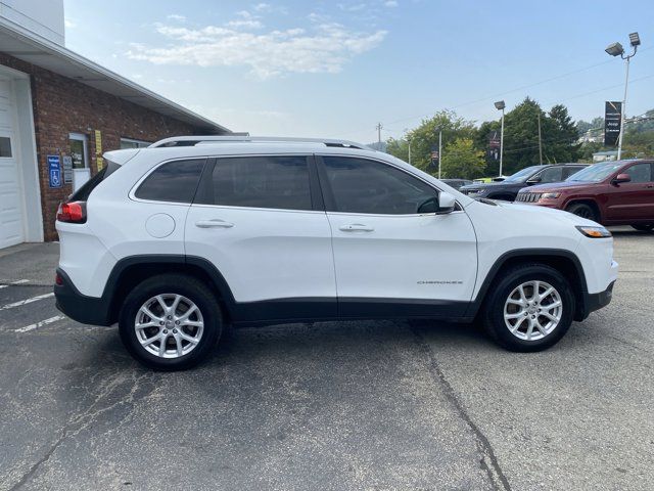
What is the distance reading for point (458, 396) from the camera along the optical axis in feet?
11.1

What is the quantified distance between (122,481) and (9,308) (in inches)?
161

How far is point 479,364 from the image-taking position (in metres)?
3.91

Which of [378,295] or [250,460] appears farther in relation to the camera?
[378,295]

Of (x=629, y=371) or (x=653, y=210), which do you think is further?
(x=653, y=210)

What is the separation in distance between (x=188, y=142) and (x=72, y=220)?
111 cm

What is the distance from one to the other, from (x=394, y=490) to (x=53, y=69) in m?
10.4

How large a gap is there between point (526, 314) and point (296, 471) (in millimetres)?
2464

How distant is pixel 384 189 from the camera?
3.95 m

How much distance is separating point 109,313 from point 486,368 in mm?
3043

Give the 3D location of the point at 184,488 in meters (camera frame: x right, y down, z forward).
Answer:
(-0.74, 1.26, 2.47)

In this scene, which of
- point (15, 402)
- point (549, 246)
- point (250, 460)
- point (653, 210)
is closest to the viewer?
point (250, 460)

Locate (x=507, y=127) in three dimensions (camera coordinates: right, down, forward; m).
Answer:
(27.60, -18.06, 72.75)

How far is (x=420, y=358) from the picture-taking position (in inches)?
160

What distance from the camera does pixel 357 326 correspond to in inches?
194

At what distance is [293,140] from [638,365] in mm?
3423

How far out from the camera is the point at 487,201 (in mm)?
4289

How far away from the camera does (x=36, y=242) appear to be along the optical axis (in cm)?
978

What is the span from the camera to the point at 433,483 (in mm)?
2494

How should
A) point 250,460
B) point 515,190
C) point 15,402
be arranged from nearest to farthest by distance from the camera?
point 250,460 → point 15,402 → point 515,190

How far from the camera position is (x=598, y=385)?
3537 mm

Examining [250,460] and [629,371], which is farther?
[629,371]

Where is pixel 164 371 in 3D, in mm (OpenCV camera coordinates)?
(-1312, 1016, 3826)
